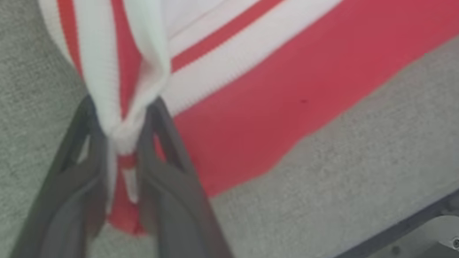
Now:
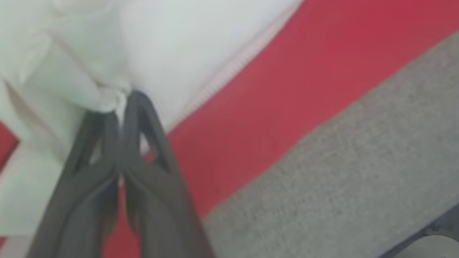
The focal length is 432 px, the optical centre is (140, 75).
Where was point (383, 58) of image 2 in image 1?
[447, 28]
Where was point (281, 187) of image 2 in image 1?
[350, 135]
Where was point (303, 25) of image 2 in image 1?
out of view
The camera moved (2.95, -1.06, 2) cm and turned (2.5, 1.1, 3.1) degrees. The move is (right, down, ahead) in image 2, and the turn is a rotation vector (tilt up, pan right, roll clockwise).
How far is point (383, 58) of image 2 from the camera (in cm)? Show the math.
Same point in image 1: (447, 28)
Lens distortion: too large to triangulate
Depth by eye ≈ 13.4 cm
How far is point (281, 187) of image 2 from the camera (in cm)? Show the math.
Same point in image 1: (350, 135)
Lens distortion: small
Without the rotation = (350, 135) rotated by (-2.5, -1.1, -3.1) degrees = (345, 142)
Shift in x = 345 − 281 = 64 px
Pixels from centre = 345 − 140 = 205 px
Depth = (focal length × move right − pixels from centre × move ahead) / shift = (432 × 2.95 − 205 × 2) / 64 = (1274.4 − 410) / 64 = 864.4 / 64 = 13.5 cm
